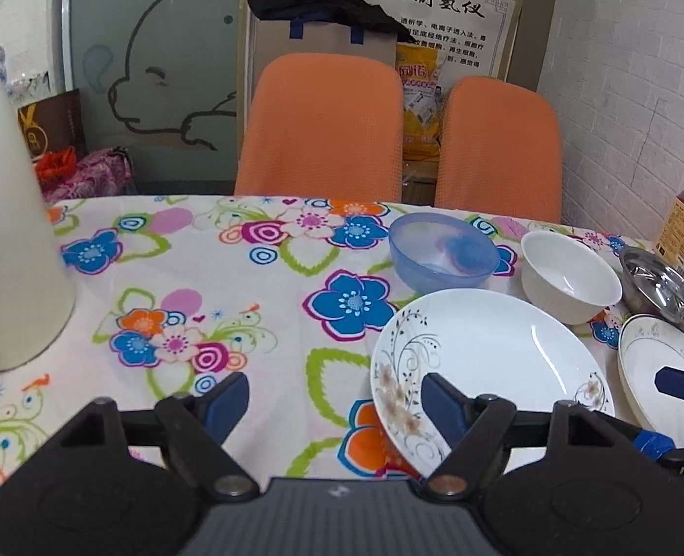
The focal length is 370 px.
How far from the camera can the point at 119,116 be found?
1.165 meters

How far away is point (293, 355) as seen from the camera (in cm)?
25.0

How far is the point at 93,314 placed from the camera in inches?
9.96

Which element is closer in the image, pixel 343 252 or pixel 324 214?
pixel 343 252

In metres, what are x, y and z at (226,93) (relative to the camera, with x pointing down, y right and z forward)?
(-0.681, -0.423, 1.176)

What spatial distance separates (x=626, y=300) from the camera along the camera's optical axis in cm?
32.2

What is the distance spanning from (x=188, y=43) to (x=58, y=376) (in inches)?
50.70

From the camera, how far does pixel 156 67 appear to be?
3.510 ft

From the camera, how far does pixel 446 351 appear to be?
10.06 inches

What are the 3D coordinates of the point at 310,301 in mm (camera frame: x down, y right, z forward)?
(19, -26, 293)

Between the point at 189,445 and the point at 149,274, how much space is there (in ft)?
0.897

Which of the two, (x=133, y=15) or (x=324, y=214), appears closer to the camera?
(x=324, y=214)

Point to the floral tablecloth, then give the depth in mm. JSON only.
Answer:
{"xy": [232, 307], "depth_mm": 280}

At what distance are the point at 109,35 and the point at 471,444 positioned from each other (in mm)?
1595

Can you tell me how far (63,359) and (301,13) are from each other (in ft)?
3.337

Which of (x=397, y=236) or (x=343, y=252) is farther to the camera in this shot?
(x=343, y=252)

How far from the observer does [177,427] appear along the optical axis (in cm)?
7.7

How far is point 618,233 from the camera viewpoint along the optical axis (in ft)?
2.502

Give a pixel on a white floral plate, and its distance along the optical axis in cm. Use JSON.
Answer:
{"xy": [492, 356], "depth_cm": 26.3}
